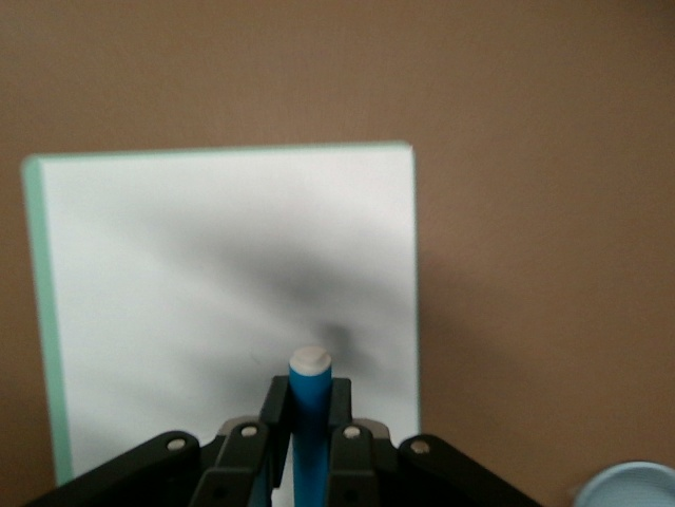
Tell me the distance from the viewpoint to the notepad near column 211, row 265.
23.7 centimeters.
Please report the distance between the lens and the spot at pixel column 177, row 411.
24.4 centimeters.
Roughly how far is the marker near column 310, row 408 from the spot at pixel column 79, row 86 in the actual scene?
21.8 centimeters.
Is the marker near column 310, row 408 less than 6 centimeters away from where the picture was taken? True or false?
False.
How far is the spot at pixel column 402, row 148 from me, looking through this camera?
23.5 centimeters.
